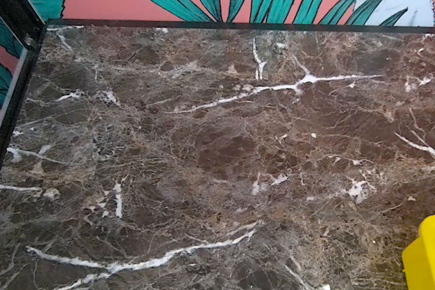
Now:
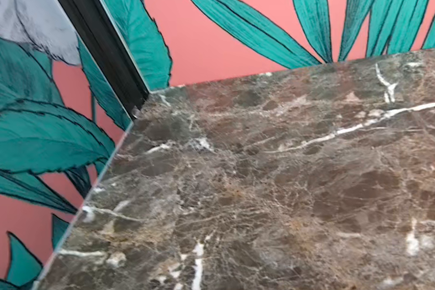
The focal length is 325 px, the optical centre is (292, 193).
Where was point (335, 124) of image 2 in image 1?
[218, 93]
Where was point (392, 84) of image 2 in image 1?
[262, 62]
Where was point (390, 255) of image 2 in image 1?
[242, 194]
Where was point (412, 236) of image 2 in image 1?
[256, 183]
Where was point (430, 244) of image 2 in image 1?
[265, 189]
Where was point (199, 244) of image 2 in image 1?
[117, 184]
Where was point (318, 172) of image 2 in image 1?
[202, 134]
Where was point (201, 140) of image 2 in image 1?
[108, 93]
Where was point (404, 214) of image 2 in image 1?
[254, 169]
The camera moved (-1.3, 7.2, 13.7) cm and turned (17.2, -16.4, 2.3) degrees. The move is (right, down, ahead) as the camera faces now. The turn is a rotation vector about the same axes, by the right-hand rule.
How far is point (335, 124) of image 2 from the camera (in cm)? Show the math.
In image 1: (218, 93)
Lens distortion: small, but non-square pixels can throw off triangulation
Estimated depth ≈ 30.2 cm
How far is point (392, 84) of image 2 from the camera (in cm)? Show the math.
In image 1: (262, 62)
Lens distortion: small, but non-square pixels can throw off triangulation
Estimated depth ≈ 32.5 cm
